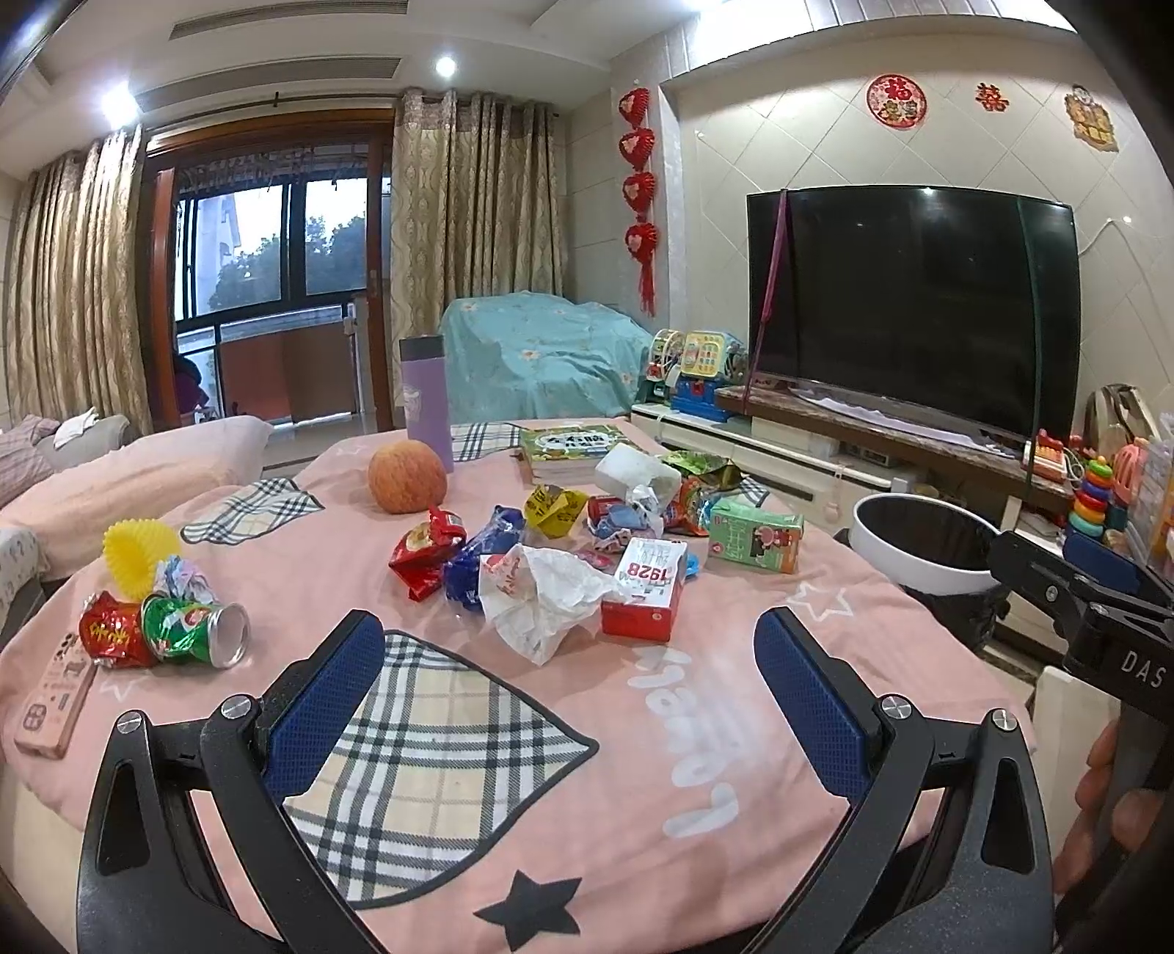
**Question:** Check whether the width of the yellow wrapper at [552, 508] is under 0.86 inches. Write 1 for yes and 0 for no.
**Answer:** 0

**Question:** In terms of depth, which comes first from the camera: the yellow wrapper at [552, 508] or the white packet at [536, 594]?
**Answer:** That would be the white packet.

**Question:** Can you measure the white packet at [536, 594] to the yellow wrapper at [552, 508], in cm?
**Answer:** Around 17.0 centimeters, point to point.

